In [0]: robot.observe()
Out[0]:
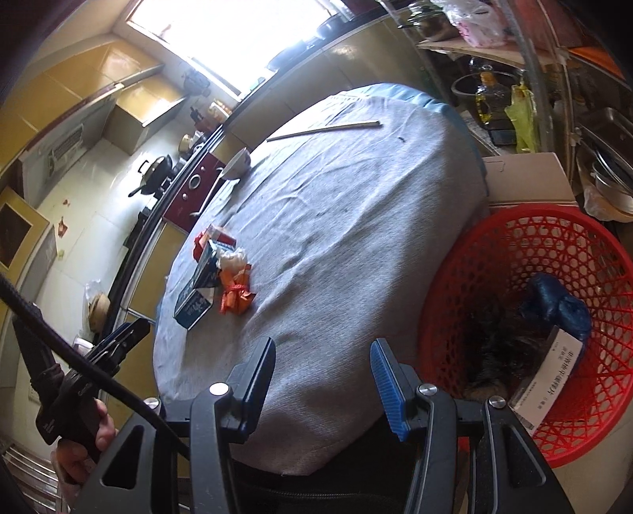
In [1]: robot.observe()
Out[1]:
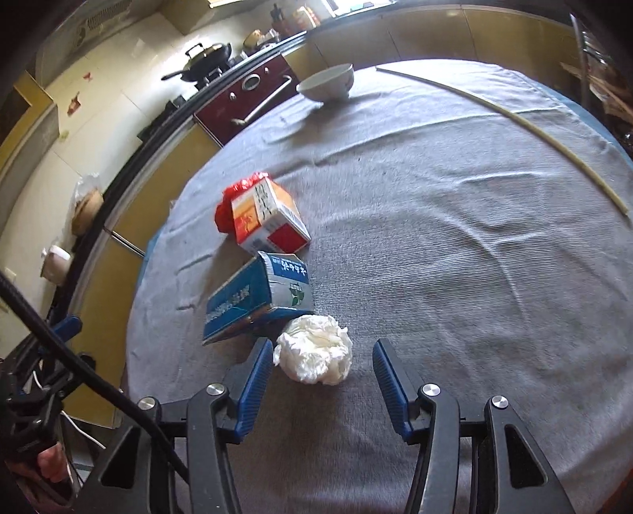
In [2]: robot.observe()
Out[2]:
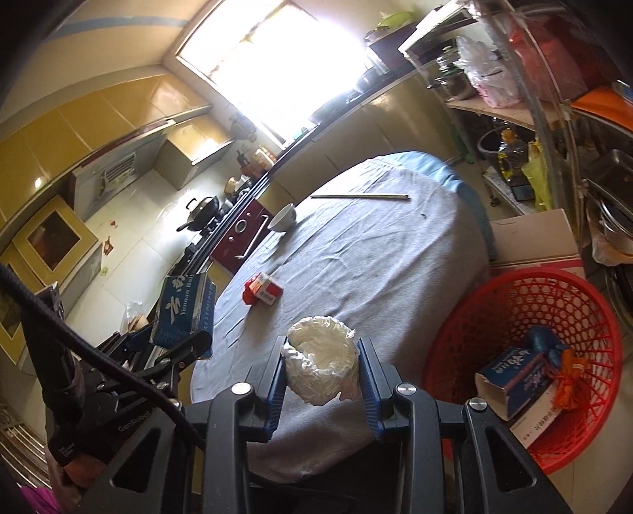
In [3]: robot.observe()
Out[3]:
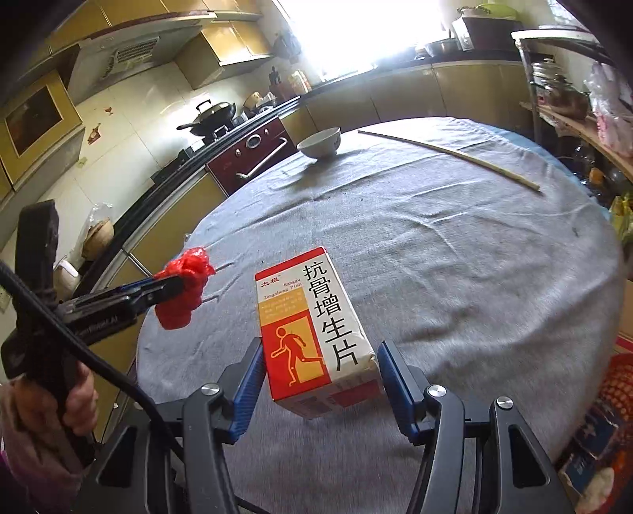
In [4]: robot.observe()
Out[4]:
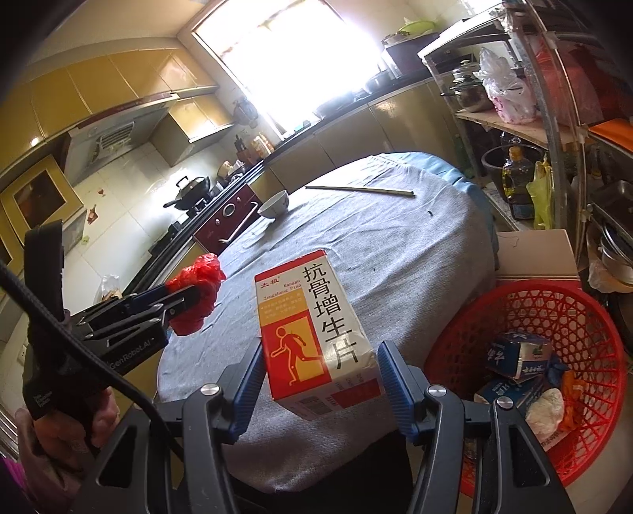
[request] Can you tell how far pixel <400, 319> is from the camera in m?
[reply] about 0.230 m
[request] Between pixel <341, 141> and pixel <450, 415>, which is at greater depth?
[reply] pixel <341, 141>
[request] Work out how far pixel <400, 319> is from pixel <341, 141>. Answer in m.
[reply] about 1.557 m
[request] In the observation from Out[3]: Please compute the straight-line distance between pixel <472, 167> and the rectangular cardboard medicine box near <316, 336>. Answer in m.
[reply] about 0.358 m
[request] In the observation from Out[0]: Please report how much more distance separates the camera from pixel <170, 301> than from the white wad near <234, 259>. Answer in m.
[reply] about 0.271 m
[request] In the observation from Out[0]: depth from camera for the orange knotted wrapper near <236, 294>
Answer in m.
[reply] about 0.299 m
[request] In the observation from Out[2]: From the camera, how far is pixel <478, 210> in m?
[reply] about 0.293 m
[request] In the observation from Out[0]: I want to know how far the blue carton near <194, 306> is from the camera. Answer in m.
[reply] about 0.381 m
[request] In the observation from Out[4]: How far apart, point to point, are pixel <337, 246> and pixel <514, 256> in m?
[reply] about 0.360 m
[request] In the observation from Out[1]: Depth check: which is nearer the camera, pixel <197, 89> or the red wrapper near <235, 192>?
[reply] the red wrapper near <235, 192>
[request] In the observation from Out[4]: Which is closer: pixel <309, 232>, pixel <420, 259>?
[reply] pixel <420, 259>
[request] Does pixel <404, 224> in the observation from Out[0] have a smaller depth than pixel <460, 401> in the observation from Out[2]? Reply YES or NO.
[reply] YES
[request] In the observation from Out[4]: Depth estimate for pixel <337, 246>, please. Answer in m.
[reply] about 0.412 m
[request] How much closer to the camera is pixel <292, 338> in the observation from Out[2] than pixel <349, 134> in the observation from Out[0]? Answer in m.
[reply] 0.242 m
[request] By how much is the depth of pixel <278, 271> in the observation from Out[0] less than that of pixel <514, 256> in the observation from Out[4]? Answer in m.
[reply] 0.078 m
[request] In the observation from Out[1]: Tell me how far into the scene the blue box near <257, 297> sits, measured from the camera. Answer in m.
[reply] about 0.143 m
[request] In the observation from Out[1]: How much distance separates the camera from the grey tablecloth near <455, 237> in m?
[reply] about 0.156 m
